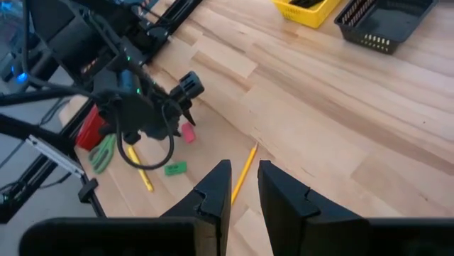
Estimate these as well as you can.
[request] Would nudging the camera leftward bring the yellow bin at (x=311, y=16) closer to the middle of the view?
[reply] no
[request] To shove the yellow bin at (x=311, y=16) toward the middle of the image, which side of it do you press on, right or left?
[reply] right
